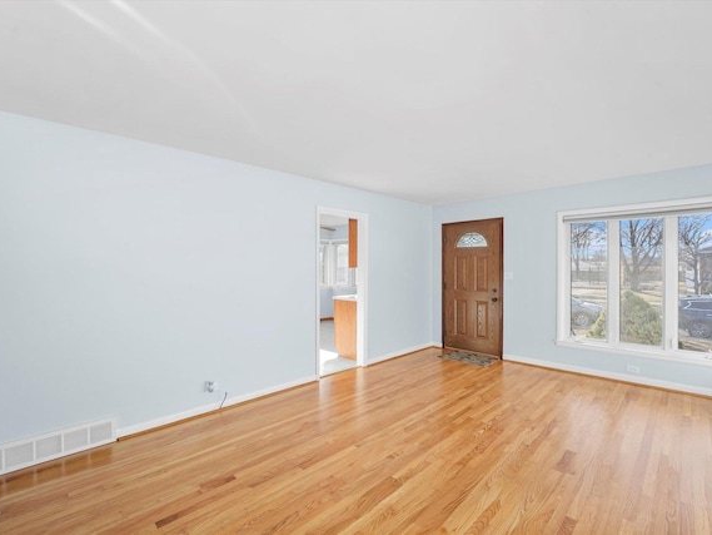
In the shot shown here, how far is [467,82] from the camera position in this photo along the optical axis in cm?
204

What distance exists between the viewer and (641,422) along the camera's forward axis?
3.09 meters

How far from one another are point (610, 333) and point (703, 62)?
3425 millimetres

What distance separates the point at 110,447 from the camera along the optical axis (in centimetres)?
280

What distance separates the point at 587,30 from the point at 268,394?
12.8ft

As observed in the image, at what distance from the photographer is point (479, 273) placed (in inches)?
217

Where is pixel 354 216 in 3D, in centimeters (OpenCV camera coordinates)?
(-1, -70, 488)

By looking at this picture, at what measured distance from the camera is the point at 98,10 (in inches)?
59.5

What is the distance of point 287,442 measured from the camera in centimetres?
284

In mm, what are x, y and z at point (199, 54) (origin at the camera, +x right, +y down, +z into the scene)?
(-783, -1068, 1812)

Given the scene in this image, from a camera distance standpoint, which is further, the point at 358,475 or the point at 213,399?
the point at 213,399

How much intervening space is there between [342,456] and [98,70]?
2.86 m

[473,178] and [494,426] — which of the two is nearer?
[494,426]

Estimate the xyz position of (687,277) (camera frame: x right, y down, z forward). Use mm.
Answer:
(3656, 111, 3843)

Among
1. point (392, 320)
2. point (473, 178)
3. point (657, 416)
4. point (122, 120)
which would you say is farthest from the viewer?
point (392, 320)

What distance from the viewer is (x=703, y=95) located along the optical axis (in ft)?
7.18

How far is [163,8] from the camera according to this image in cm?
149

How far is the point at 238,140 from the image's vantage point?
3052 mm

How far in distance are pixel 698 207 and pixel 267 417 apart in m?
4.85

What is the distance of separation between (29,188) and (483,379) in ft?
15.3

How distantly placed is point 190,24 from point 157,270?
2.15m

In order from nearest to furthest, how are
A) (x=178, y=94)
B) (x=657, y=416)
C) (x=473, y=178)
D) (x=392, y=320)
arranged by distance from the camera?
(x=178, y=94), (x=657, y=416), (x=473, y=178), (x=392, y=320)

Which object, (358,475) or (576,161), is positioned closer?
(358,475)
